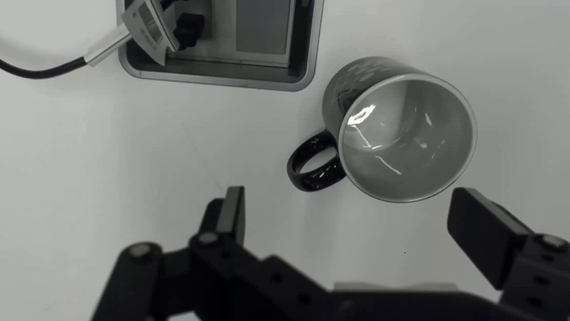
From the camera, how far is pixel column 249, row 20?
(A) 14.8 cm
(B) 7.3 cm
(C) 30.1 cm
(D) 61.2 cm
C
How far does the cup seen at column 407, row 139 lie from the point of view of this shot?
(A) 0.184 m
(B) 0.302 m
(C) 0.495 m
B
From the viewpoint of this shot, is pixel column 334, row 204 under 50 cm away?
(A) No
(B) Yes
B
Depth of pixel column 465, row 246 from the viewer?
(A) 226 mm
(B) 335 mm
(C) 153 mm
C
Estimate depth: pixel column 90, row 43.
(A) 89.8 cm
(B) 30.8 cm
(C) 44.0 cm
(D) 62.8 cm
B
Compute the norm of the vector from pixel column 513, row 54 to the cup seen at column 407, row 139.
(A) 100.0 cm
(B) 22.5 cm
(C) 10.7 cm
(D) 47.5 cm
C
